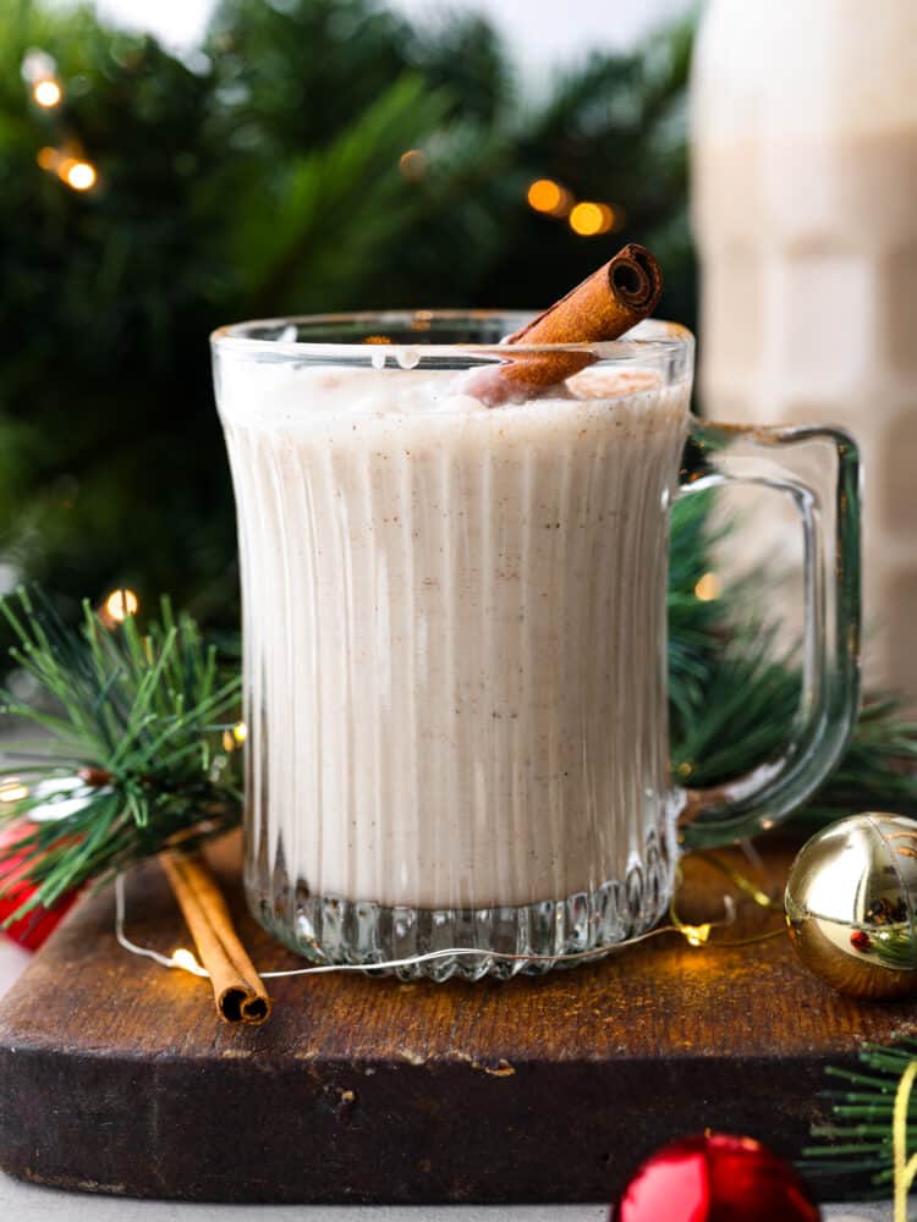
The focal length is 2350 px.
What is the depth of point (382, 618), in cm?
38.7
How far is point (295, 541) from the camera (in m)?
0.393
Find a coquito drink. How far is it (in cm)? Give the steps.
Pixel: (483, 628)
Endpoints: (473, 315), (493, 970)
Size in the image = sqrt((493 - 473)**2 + (970 - 315)**2) = 655 px
Physical size ~ 11.0 cm
Distance = focal length * physical size / size in the image = 2350 * 11.0 / 655 = 39.5 cm
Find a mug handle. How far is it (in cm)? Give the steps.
Pixel: (818, 637)
Endpoints: (774, 824), (803, 428)
Size in the image = sqrt((803 - 774)**2 + (824 - 428)**2) = 397 px
Physical size ~ 7.2 cm
Distance = focal length * physical size / size in the image = 2350 * 7.2 / 397 = 42.6 cm
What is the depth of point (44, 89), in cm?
51.6
